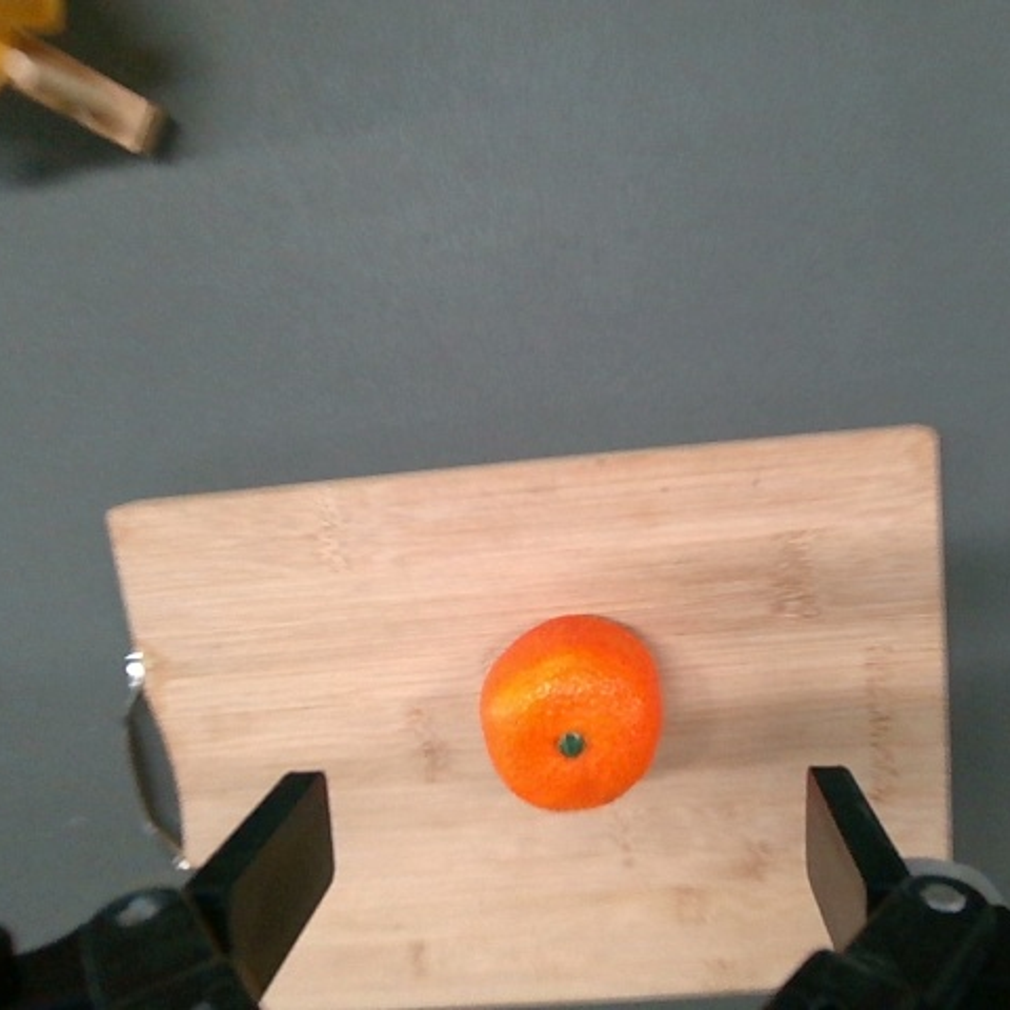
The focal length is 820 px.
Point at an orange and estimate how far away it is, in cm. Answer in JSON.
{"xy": [571, 712], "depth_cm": 27.9}
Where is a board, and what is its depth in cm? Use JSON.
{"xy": [785, 569], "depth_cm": 32.0}
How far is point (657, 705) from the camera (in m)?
0.299
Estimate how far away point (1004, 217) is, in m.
0.307
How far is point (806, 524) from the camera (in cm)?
31.7
